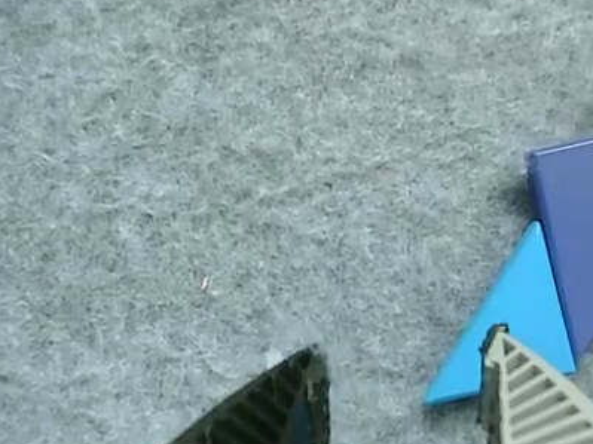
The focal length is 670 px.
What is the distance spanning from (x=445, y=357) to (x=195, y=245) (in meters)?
0.066

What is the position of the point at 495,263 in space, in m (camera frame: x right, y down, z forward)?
(0.046, 0.010, 0.153)

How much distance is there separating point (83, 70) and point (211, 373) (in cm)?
8.0

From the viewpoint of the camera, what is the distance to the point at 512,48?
0.155 meters

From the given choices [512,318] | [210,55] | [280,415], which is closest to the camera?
[280,415]

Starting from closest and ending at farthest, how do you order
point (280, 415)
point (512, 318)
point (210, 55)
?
point (280, 415)
point (512, 318)
point (210, 55)

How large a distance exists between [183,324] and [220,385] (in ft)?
0.057

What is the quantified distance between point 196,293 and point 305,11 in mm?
72

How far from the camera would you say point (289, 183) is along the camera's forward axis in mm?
162

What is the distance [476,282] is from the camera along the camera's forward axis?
0.502 ft

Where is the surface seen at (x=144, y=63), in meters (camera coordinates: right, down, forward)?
(-0.036, -0.038, 0.171)

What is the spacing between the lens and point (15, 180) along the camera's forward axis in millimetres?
175

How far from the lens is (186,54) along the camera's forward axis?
169 millimetres

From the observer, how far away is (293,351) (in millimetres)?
160

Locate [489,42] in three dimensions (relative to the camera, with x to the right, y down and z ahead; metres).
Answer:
(0.045, -0.042, 0.156)

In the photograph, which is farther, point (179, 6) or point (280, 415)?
point (179, 6)

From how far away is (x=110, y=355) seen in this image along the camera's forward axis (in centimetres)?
16.8

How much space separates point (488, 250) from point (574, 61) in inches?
1.87

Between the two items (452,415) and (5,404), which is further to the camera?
(5,404)

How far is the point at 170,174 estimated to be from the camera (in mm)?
168

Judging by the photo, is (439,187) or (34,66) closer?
(439,187)

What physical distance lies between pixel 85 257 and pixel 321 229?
59mm

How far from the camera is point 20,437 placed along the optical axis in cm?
17.1
